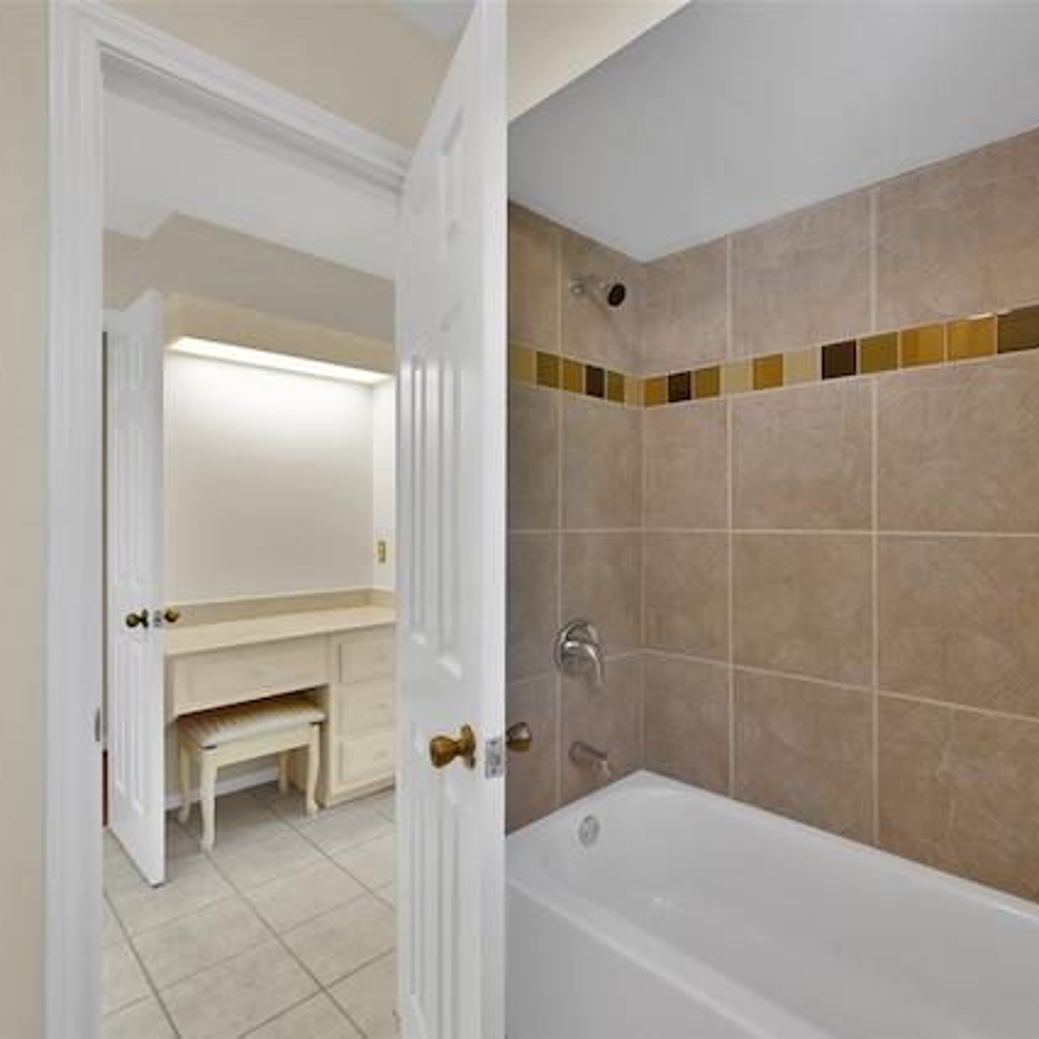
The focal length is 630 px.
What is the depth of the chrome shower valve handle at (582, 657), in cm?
177.3
